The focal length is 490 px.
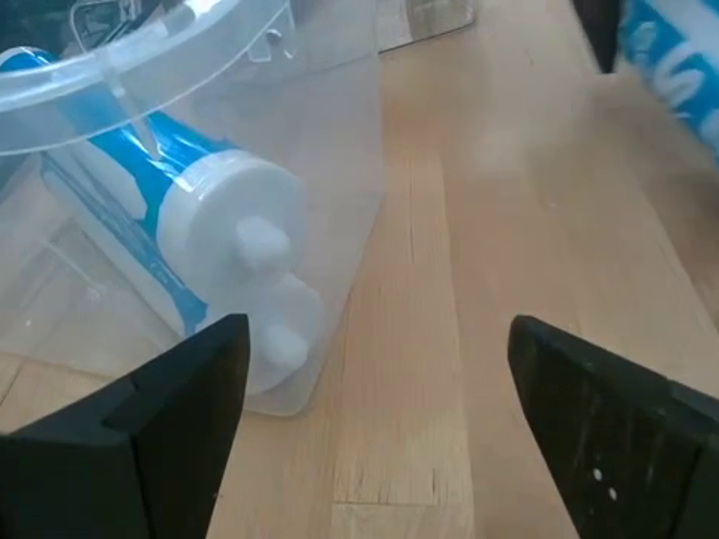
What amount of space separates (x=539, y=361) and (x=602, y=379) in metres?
0.018

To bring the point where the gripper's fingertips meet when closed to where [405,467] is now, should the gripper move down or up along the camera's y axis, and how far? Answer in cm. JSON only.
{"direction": "down", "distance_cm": 5.0}

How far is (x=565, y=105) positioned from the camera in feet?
0.998

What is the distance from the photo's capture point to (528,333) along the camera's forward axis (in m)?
0.101

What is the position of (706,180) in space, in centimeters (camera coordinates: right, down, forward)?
(16.7, -4.3, 24.2)

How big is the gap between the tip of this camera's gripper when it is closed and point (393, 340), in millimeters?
98

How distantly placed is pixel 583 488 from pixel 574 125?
0.255m

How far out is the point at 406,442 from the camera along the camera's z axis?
0.576 feet

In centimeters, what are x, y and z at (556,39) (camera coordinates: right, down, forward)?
(14.4, -16.9, 36.4)

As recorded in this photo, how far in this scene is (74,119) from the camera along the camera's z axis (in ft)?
0.332

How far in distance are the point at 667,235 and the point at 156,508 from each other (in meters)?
0.233

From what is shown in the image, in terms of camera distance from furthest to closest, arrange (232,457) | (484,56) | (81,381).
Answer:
(484,56), (81,381), (232,457)

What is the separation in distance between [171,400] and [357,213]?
0.183m

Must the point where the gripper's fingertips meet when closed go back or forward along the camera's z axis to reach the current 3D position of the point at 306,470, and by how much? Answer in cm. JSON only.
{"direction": "forward", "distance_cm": 6.4}

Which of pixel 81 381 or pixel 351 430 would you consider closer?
pixel 351 430

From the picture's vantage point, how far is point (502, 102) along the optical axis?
0.318 metres

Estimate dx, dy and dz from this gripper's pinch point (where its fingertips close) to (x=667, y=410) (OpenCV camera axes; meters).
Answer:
(0.037, 0.000, -0.042)

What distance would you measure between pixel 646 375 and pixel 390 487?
10.9cm

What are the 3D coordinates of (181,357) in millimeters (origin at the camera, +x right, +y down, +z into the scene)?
(-30, 15, 81)

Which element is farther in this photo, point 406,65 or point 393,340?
point 406,65

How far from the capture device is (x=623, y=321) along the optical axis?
196 millimetres

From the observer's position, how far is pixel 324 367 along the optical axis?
0.203m

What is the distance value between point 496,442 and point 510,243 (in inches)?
3.89

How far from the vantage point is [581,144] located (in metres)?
0.276

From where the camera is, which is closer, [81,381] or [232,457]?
[232,457]

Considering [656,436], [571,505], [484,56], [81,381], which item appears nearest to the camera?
[656,436]

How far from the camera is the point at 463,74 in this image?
35.1 centimetres
